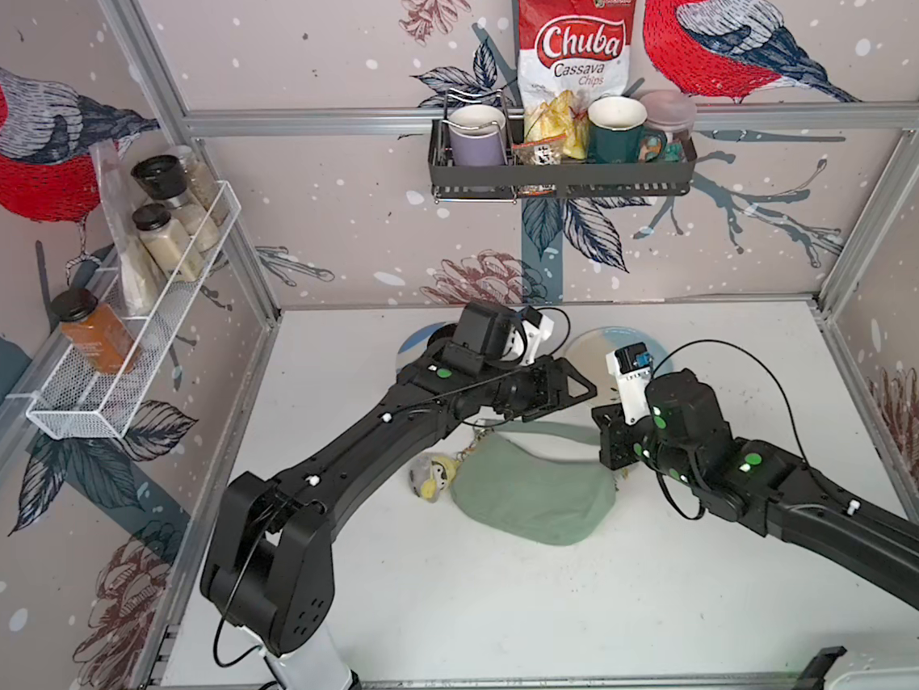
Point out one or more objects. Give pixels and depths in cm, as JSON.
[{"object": "pink lidded jar", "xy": [672, 114], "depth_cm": 86.0}, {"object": "green mug", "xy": [618, 128], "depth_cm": 81.2}]
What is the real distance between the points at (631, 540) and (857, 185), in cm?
78.3
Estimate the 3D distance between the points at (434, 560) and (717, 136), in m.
0.85
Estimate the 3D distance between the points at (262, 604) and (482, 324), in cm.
34.3
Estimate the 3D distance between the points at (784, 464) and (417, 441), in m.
0.36
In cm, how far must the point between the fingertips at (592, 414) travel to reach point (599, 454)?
9.0
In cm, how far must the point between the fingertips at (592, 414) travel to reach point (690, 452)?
22.2
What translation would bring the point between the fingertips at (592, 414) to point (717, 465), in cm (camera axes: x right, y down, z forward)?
10.6, 3.4, -19.4
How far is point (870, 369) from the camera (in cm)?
114.9
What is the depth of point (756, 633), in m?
0.83
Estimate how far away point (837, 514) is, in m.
0.51
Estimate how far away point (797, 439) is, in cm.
59.4
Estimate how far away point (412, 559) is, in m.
0.89
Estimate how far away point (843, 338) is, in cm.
123.2
